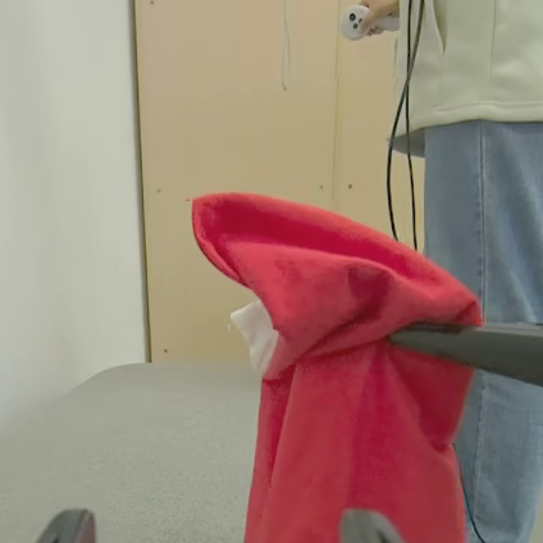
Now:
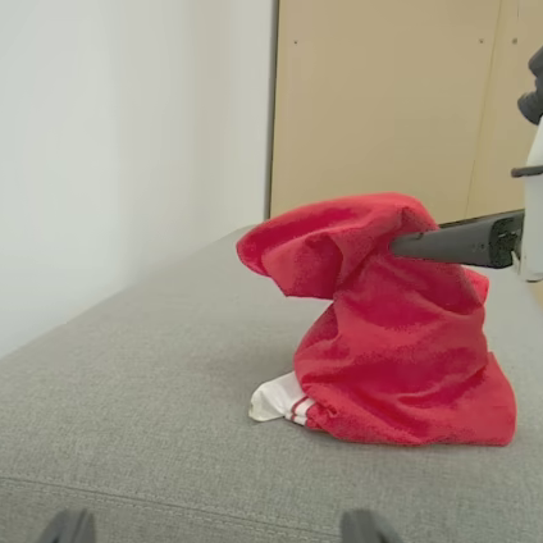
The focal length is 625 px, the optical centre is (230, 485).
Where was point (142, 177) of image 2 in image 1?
out of view
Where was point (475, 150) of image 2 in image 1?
hidden
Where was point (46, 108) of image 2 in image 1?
out of view
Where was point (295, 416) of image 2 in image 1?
out of view
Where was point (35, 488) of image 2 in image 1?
out of view
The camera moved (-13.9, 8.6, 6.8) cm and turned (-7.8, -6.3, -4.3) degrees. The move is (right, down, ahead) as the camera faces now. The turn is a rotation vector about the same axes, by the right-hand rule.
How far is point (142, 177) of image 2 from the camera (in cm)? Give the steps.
In image 1: out of view, so can't triangulate
Estimated depth: about 111.6 cm
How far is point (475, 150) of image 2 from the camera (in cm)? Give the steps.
In image 1: hidden, so can't triangulate
Estimated depth: about 180.3 cm
